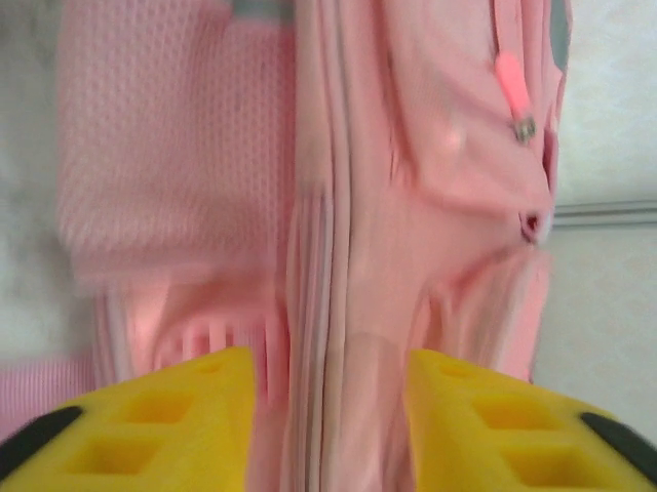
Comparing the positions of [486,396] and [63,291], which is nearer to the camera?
[486,396]

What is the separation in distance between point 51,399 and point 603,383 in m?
0.697

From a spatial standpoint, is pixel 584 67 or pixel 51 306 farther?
pixel 584 67

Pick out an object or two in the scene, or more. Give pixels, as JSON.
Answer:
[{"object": "coarse mesh pocket", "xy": [155, 144]}]

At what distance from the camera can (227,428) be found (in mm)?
71

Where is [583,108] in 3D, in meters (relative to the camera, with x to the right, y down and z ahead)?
(0.277, -0.147, 0.429)

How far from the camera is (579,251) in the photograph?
666 millimetres

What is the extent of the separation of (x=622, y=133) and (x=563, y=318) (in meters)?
0.317

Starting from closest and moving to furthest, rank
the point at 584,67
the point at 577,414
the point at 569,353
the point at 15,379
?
the point at 577,414 → the point at 15,379 → the point at 584,67 → the point at 569,353

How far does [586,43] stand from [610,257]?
41.6 centimetres

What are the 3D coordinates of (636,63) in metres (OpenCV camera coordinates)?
(0.279, -0.163, 0.359)

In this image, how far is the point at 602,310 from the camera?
62.1 cm

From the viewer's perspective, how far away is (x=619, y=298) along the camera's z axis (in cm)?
61.3

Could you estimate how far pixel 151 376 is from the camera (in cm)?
7.5

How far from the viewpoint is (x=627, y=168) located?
20.50 inches

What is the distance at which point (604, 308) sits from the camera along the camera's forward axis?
62.0 centimetres

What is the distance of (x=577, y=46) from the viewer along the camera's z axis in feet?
1.162

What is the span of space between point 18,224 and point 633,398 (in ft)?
2.388
